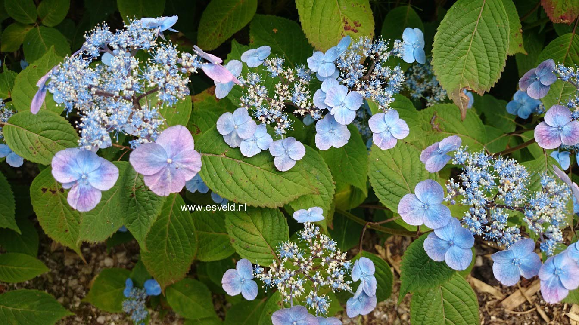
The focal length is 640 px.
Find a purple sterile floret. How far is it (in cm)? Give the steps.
Position in the image: (167, 160)
Opposite edges: (144, 182), (192, 138)
Size in the image = √((192 - 144)² + (182 - 138)²) = 65 px
Real size ≈ 3.2 cm
Depth = focal length × real size / size in the image = 640 × 3.2 / 65 = 31.5 cm
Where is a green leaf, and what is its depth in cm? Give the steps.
Position in the image: (252, 174)
Opposite edges: (201, 160), (318, 191)
Size in the image = √((318 - 201)² + (191 - 160)²) = 121 px
Real size ≈ 7.0 cm
Depth = focal length × real size / size in the image = 640 × 7.0 / 121 = 37.0 cm
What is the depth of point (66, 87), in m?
0.316
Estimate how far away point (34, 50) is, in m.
0.465
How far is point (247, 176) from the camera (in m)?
0.368
